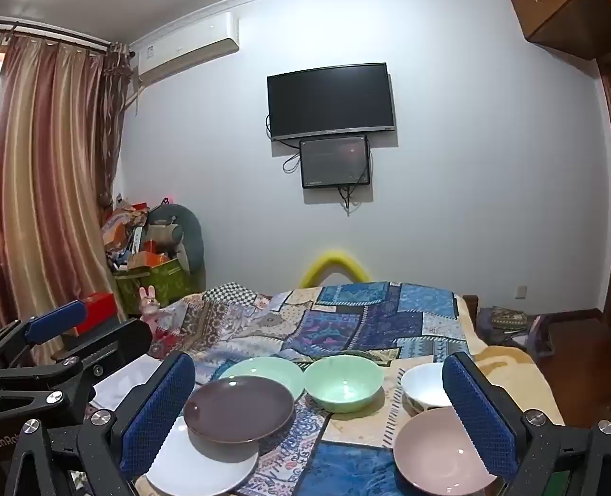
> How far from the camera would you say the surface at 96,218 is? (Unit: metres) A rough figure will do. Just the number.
1.7
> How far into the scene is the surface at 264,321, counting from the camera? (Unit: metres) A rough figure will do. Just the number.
1.0
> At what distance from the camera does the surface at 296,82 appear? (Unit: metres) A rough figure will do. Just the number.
1.6
